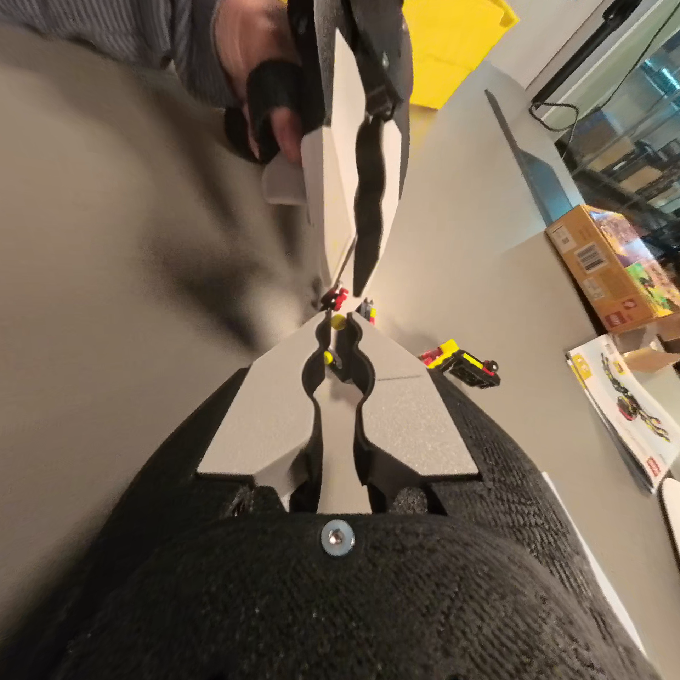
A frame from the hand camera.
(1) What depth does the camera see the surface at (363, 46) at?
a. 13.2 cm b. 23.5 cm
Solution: a.
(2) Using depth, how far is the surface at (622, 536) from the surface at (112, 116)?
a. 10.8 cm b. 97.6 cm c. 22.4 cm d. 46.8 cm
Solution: d.
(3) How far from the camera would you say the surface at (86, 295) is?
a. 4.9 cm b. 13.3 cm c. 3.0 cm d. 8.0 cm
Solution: b.
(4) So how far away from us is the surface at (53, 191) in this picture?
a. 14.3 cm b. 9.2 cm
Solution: a.
